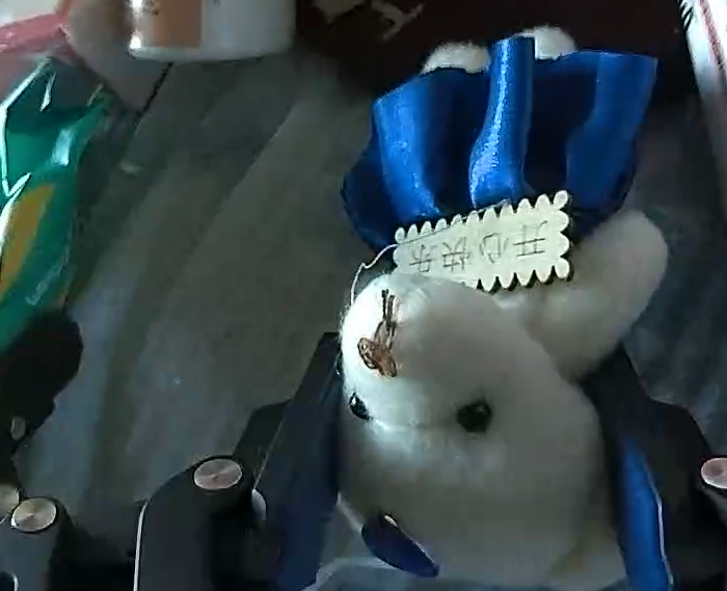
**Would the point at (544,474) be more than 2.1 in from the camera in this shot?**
Yes.

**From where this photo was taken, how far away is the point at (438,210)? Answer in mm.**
106 mm.

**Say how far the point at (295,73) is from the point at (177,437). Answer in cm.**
10.8 cm.

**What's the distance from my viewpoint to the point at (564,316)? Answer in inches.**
3.6 in.

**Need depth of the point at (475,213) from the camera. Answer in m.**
0.101 m.

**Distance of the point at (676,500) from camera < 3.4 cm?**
No.

